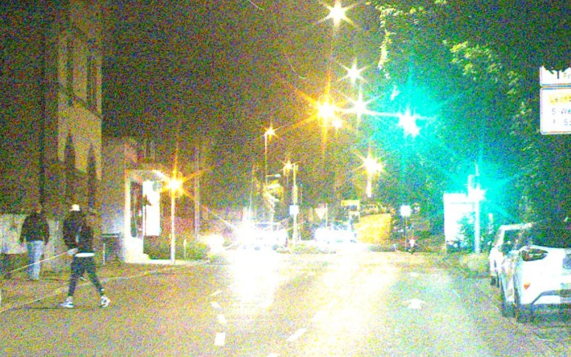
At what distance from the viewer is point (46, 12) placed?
63134 mm

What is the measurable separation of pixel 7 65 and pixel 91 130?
3.31 metres

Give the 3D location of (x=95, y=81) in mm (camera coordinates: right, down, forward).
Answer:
(-5439, -2770, 66090)

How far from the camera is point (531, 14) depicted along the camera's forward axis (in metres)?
38.2

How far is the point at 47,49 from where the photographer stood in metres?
63.1

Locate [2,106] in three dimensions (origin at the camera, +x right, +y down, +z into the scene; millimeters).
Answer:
(-6555, -1656, 53629)

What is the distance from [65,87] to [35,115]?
1148mm

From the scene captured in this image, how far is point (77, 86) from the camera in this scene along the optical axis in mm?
63029

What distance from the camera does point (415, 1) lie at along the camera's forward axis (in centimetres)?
3959

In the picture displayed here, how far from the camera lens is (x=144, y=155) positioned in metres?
78.6

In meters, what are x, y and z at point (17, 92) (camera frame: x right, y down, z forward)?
(-6.24, -1.98, 53.81)

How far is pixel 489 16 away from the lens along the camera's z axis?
3919cm

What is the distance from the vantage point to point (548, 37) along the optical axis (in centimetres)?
3841

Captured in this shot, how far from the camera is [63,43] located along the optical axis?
207 feet
